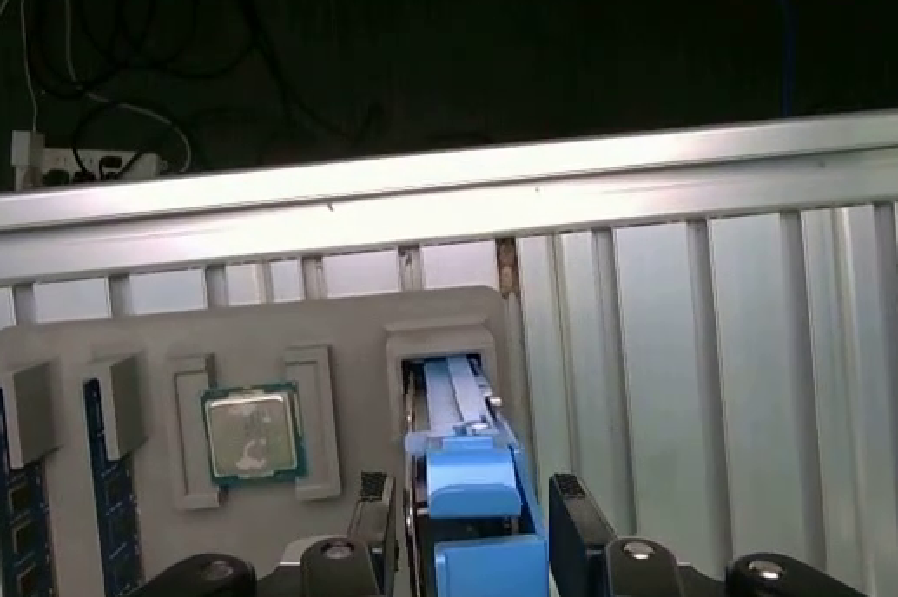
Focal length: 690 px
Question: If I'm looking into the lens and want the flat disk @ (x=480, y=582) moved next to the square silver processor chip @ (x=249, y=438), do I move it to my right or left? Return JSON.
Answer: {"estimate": "right"}

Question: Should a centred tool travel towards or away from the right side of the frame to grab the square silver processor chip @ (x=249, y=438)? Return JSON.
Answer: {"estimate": "away from"}

